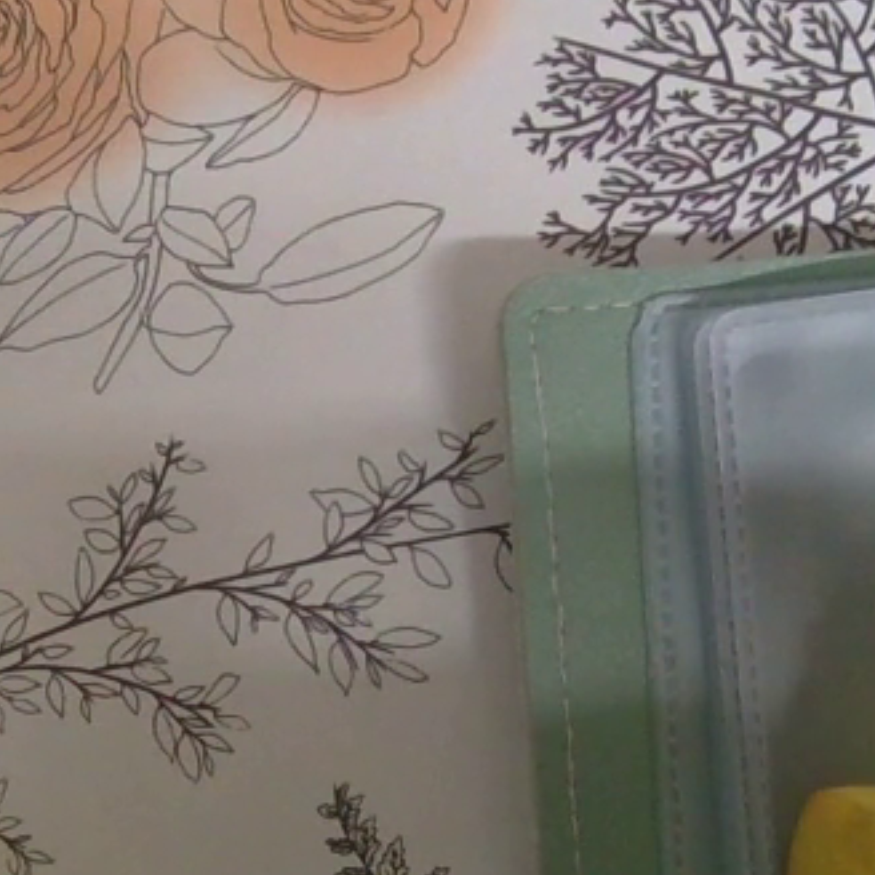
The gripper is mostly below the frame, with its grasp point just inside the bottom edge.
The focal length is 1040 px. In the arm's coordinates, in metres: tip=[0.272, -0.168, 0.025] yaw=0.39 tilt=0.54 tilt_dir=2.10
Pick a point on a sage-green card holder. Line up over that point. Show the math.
Sage-green card holder: at (852, 510)
Spot straight below the gripper: (373, 797)
Gap right in the image ≈ 0.045 m
Gap up in the image ≈ 0.028 m
Image right, in the arm's axes = (cos(yaw), sin(yaw)) = (cos(0.39), sin(0.39)) = (0.925, 0.380)
Image up, in the arm's axes = (-sin(yaw), cos(yaw)) = (-0.380, 0.925)
Move = gap right × image right + gap up × image up = 0.045 × (0.925, 0.380) + 0.028 × (-0.380, 0.925) = (0.031, 0.043) m
Goal = tip + move = (0.272, -0.168) + (0.031, 0.043) = (0.303, -0.125) m
Length of the move = √(0.031² + 0.043²) = 0.053 m
Lined up before the move (within 0.02 m)? 0.053 ≥ 0.02, so no
